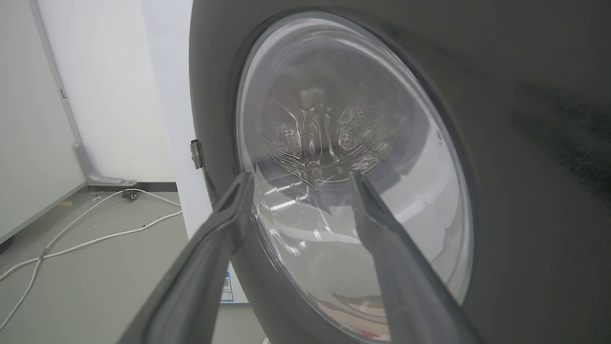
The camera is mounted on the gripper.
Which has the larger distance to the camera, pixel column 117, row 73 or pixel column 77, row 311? pixel column 117, row 73
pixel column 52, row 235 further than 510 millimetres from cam yes
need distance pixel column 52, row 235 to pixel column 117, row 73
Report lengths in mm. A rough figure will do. about 641 millimetres
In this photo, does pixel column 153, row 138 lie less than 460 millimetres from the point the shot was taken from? no
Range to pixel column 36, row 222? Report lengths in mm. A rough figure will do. about 888 millimetres
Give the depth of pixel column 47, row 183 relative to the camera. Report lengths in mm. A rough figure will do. about 866 millimetres
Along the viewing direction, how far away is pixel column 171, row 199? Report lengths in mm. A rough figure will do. about 1063 millimetres
